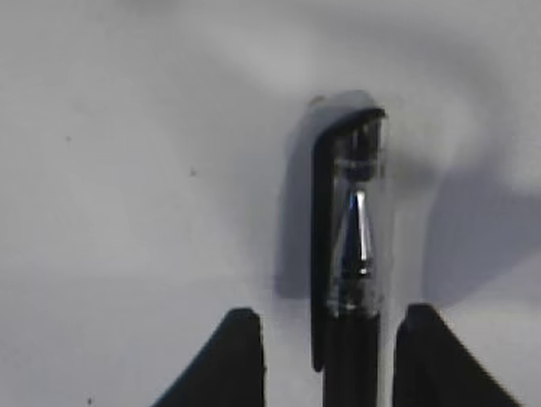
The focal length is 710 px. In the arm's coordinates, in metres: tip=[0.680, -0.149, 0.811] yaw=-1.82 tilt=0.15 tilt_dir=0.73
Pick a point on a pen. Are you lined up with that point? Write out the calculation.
Pen: at (350, 336)
Spot straight below the gripper: (327, 300)
Error right in the picture ≈ 0.005 m
Error up in the picture ≈ -0.007 m
Picture right, in the arm's axes = (cos(yaw), sin(yaw)) = (cos(-1.82), sin(-1.82)) = (-0.247, -0.969)
Picture up, in the arm's axes = (-sin(yaw), cos(yaw)) = (0.969, -0.247)
Move = error right * picture right + error up * picture up = 0.005 * (-0.247, -0.969) + (-0.007) * (0.969, -0.247) = (-0.008, -0.003) m
Goal = tip + move = (0.680, -0.149) + (-0.008, -0.003) = (0.672, -0.152) m
Distance to move = sqrt((-0.008)^2 + (-0.003)^2) = 0.009 m
Lined up (within 0.02 m)? 0.009 < 0.02, so yes
